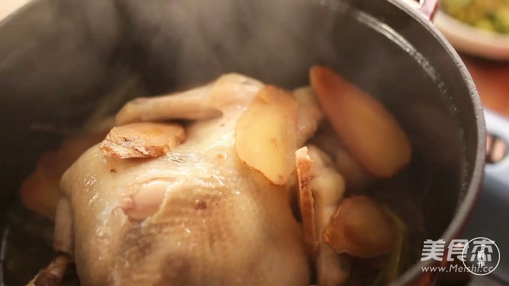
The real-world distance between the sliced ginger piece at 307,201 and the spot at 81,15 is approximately 16.7 cm.
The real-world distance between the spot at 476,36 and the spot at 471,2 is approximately 3.2 cm.
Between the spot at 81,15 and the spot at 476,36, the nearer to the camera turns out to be the spot at 81,15.
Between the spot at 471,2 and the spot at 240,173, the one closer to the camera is the spot at 240,173.
